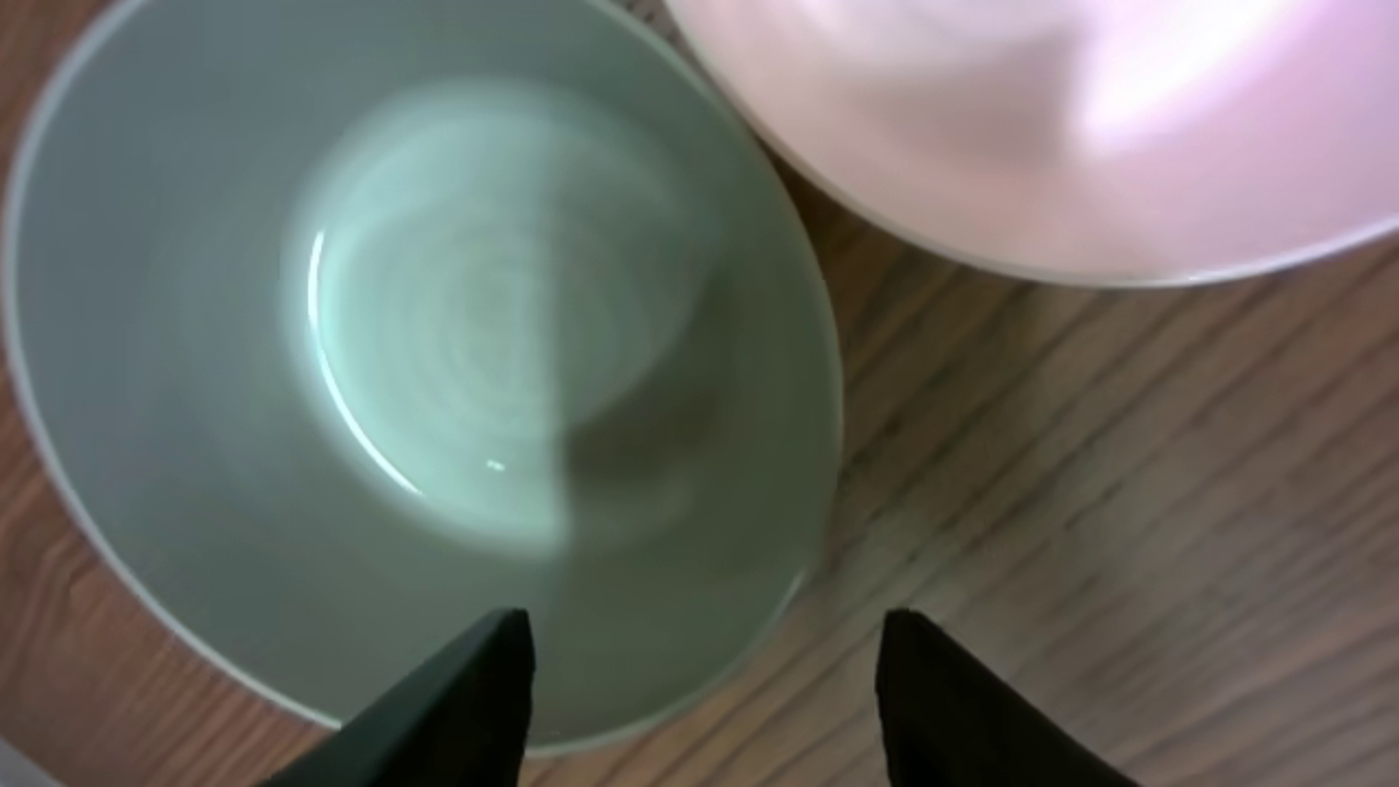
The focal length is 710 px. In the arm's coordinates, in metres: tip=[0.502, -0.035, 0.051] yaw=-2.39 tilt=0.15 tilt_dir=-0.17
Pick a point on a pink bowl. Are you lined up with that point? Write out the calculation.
Pink bowl: pixel (1050, 112)
Going straight down, the gripper lands at: (716, 489)
Offset right in the picture: about 0.056 m
Offset up in the picture: about 0.071 m
Picture right, in the arm's axes = (cos(yaw), sin(yaw)) = (cos(-2.39), sin(-2.39)) = (-0.731, -0.683)
Picture up, in the arm's axes = (-sin(yaw), cos(yaw)) = (0.683, -0.731)
Move = offset right * picture right + offset up * picture up = 0.056 * (-0.731, -0.683) + 0.071 * (0.683, -0.731) = (0.008, -0.090) m
Goal = tip + move = (0.502, -0.035) + (0.008, -0.090) = (0.510, -0.125) m
Length of the move = sqrt(0.008^2 + (-0.090)^2) = 0.090 m
Lined up (within 0.02 m)? 0.090 >= 0.02, so no
